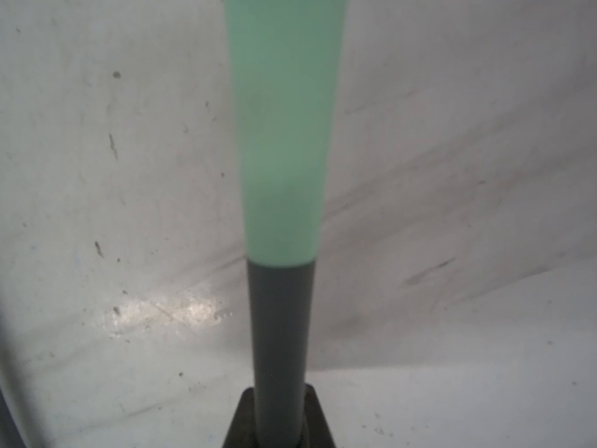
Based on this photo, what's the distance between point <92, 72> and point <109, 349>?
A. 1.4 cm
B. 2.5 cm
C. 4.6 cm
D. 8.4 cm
D
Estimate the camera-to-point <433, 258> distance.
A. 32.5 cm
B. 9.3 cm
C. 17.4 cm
B
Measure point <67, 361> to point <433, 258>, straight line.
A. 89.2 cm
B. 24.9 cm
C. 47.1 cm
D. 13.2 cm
D
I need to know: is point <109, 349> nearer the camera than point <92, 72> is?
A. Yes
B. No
B
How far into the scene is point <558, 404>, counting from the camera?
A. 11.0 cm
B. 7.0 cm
A
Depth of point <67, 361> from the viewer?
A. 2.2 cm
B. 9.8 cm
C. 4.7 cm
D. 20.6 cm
B
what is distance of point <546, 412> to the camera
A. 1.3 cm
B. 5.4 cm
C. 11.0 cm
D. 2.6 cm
C
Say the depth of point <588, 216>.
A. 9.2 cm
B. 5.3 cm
A
